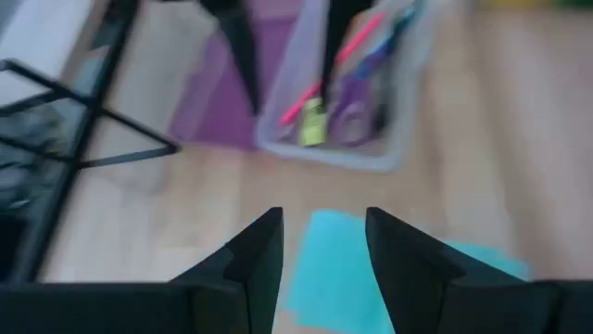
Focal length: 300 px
**Question:** Which sits in front relative to the camera, the spot at (164, 54) or the spot at (470, 29)?
**Answer:** The nearer one is the spot at (470, 29).

**Question:** Which has more distance from the camera: the spot at (542, 96) or the spot at (185, 58)?
**Answer:** I think the spot at (185, 58).

**Question:** Say the depth of the spot at (513, 264). Answer in mm.
**Answer:** Approximately 196 mm.

**Question:** Which is farther out, the spot at (187, 51) or the spot at (470, 229)?
**Answer:** The spot at (187, 51), I'd say.

